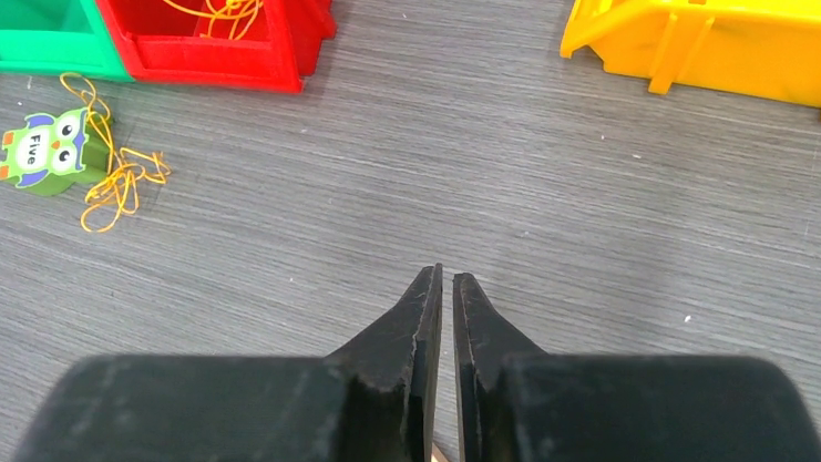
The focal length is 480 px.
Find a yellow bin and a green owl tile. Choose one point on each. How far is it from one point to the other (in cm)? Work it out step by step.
Yellow bin: at (816, 51), depth ≈ 20.8 cm
Green owl tile: at (55, 149), depth ≈ 31.7 cm
Difference across the image ≈ 42.6 cm
Depth difference = 31.7 − 20.8 = 10.9 cm
Total distance = √(difference across the image² + depth difference²) = √(42.6² + 10.9²) = 44.0 cm
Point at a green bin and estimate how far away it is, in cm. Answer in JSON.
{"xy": [45, 34], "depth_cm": 30.6}
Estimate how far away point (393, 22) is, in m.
0.317
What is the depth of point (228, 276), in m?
0.293
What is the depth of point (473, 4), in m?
0.309
